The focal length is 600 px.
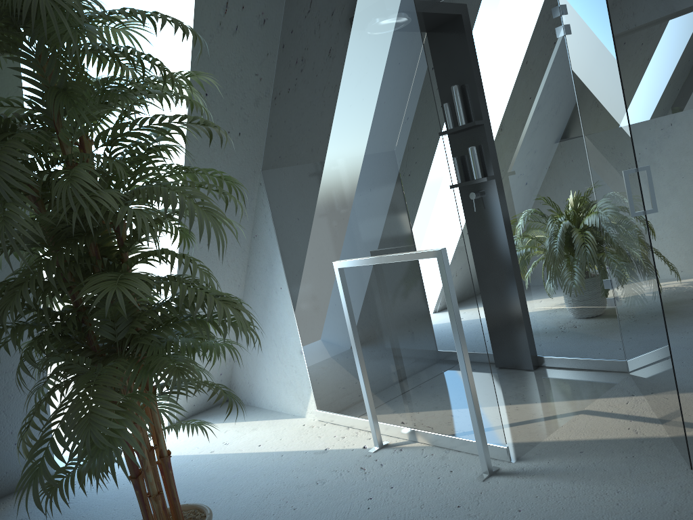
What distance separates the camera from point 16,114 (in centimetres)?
167

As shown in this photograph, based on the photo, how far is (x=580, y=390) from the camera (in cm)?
283

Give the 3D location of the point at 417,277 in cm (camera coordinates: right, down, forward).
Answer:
(29, 7, 244)

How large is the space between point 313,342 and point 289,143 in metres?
1.02

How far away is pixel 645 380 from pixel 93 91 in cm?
231

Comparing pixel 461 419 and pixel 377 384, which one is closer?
pixel 461 419

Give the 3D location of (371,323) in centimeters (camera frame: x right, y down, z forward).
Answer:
(11, 29, 272)

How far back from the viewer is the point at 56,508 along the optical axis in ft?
9.29

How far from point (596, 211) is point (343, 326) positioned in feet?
4.35

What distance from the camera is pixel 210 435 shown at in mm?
3396

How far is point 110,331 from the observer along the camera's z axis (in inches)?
64.9

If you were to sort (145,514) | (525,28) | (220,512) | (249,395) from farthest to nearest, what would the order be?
(249,395)
(525,28)
(220,512)
(145,514)

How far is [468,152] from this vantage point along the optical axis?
326 centimetres

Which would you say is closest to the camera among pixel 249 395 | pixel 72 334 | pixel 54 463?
pixel 54 463

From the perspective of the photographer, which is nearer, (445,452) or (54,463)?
(54,463)

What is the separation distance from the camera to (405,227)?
2426 millimetres

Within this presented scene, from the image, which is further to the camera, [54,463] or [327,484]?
[327,484]

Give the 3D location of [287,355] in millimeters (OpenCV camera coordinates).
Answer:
(-328, 531, 3327)

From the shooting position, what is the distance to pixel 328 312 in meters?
2.95

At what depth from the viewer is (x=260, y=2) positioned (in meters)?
2.61

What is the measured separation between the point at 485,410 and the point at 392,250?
0.74 m

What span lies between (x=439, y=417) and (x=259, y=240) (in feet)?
4.53

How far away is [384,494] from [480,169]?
1776 mm
